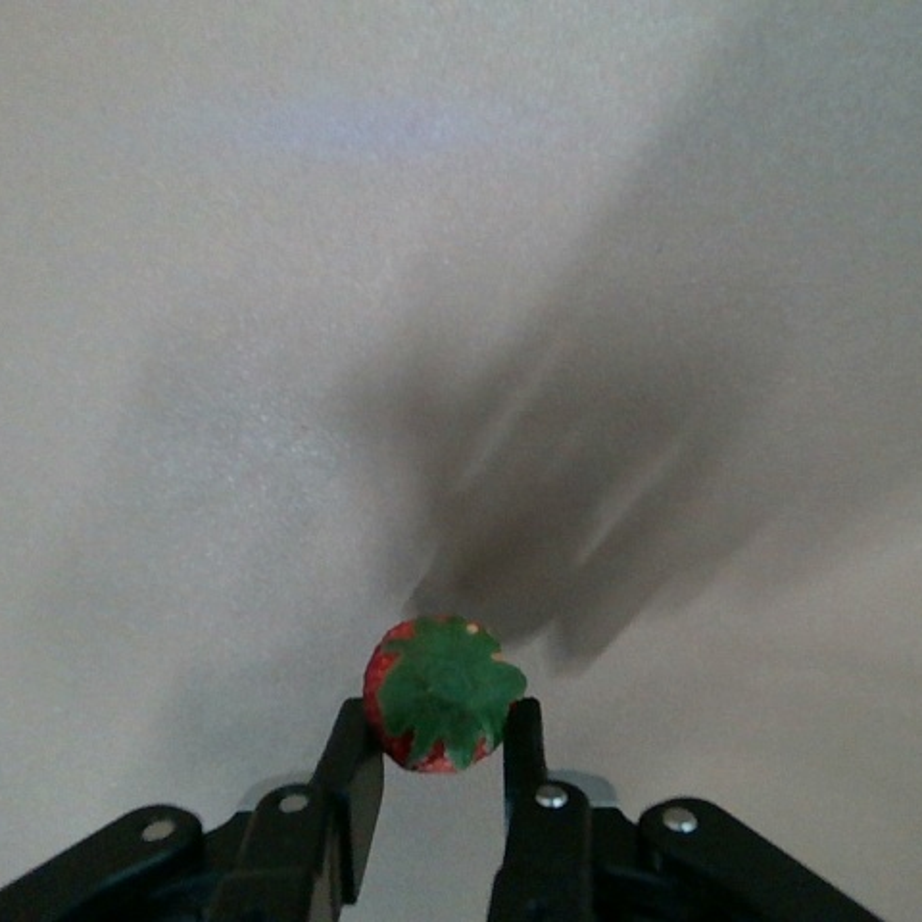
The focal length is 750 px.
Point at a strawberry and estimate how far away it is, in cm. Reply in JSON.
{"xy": [442, 694], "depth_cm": 13.8}
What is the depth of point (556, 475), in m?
0.161
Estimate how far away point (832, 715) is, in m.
0.182
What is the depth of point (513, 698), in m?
0.146
